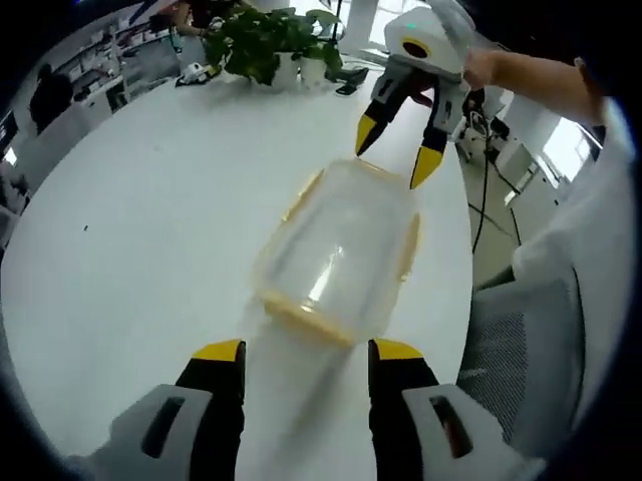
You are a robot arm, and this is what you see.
Please tell me the depth of the white table at (150, 200) as seen from the camera. Report lengths in inches. Answer in a sentence. -> The camera is separated from the white table at (150, 200) by 9.6 inches.
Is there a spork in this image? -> nope
Find a yellow latch and give the pixel. -> (408, 246)
